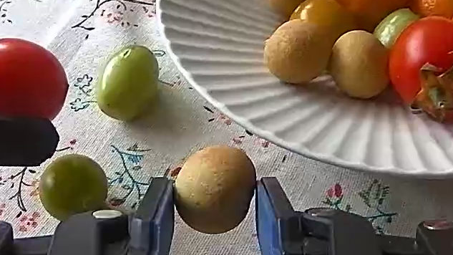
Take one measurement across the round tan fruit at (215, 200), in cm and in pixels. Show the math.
Real size ≈ 2.3 cm
Edges: (215, 145), (215, 234)
Apparent size = 234 - 145 = 89 px
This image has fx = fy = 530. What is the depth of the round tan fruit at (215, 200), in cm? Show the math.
Distance from the camera = focal length · real size / apparent size = 530 · 2.3 / 89 = 13.7 cm
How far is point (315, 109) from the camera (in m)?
0.196
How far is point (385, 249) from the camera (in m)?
0.085
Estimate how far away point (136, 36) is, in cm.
27.5
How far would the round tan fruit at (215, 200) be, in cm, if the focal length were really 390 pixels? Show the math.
Distance from the camera = focal length · real size / apparent size = 390 · 2.3 / 89 = 10.1 cm
